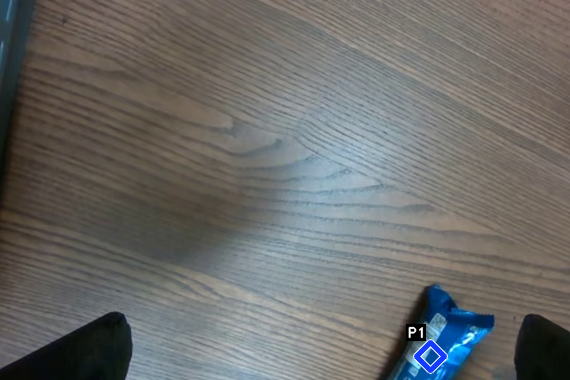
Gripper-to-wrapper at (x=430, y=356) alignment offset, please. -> 9.7 cm to the right, then 18.5 cm down
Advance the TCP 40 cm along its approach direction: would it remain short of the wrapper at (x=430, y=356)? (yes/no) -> no
